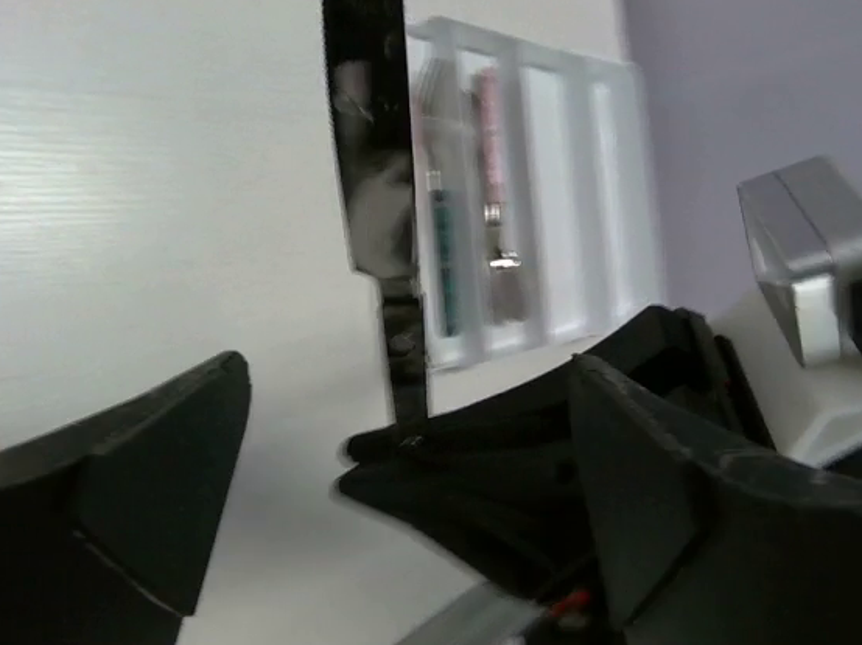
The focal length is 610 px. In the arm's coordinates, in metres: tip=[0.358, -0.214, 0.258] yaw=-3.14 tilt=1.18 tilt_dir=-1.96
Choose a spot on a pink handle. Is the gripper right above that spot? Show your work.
Pink handle: at (490, 135)
Spot straight below the gripper: (119, 373)
Error right in the picture ≈ 0.271 m
Error up in the picture ≈ 0.203 m
Picture right, in the arm's axes = (cos(yaw), sin(yaw)) = (cos(-3.14), sin(-3.14)) = (-1.000, -0.002)
Picture up, in the arm's axes = (-sin(yaw), cos(yaw)) = (0.002, -1.000)
Move = error right × picture right + error up × picture up = 0.271 × (-1.000, -0.002) + 0.203 × (0.002, -1.000) = (-0.271, -0.204) m
New position = tip + move = (0.358, -0.214) + (-0.271, -0.204) = (0.087, -0.418) m
Length of the move = √((-0.271)² + (-0.204)²) = 0.339 m
Lined up (within 0.02 m)? 0.339 ≥ 0.02, so no
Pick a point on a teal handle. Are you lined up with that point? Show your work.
Teal handle: at (444, 232)
Spot straight below the gripper: (119, 373)
Error right in the picture ≈ 0.227 m
Error up in the picture ≈ 0.114 m
Picture right, in the arm's axes = (cos(yaw), sin(yaw)) = (cos(-3.14), sin(-3.14)) = (-1.000, -0.002)
Picture up, in the arm's axes = (-sin(yaw), cos(yaw)) = (0.002, -1.000)
Move = error right × picture right + error up × picture up = 0.227 × (-1.000, -0.002) + 0.114 × (0.002, -1.000) = (-0.227, -0.114) m
New position = tip + move = (0.358, -0.214) + (-0.227, -0.114) = (0.131, -0.328) m
Length of the move = √((-0.227)² + (-0.114)²) = 0.254 m
Lined up (within 0.02 m)? 0.254 ≥ 0.02, so no
